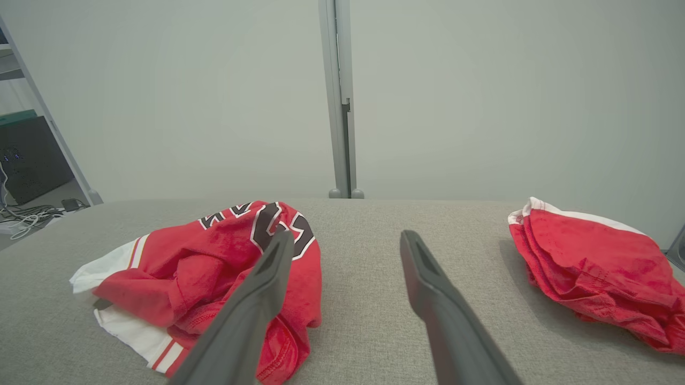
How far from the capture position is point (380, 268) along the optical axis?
0.31 m

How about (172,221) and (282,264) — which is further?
(172,221)

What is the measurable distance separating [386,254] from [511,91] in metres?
0.57

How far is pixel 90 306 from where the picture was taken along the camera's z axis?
29.3 centimetres

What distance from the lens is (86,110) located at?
85.3 cm

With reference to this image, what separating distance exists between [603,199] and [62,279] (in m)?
1.16

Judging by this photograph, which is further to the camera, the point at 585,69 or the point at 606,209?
the point at 606,209

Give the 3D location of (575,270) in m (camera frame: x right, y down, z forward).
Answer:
(0.197, 0.048, 0.216)

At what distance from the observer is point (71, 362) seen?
23.8 cm

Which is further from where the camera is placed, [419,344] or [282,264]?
[419,344]

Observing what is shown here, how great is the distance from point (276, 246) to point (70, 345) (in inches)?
12.51

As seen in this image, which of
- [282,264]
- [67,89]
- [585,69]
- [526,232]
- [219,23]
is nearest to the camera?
[282,264]

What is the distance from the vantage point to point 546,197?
729 millimetres

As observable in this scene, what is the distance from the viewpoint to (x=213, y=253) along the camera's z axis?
0.23 metres

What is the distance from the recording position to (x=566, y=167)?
680 millimetres

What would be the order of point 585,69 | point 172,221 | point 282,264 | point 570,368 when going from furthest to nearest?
point 585,69 → point 172,221 → point 570,368 → point 282,264

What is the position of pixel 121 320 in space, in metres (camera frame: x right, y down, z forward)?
(-0.229, 0.111, 0.271)

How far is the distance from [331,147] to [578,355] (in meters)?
0.69

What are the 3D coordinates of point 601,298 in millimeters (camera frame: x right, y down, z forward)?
(205, 66, 198)

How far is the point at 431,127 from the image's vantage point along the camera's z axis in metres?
0.70

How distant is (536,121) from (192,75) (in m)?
0.93

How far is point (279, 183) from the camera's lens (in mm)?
874

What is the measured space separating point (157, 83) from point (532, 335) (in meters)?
1.02
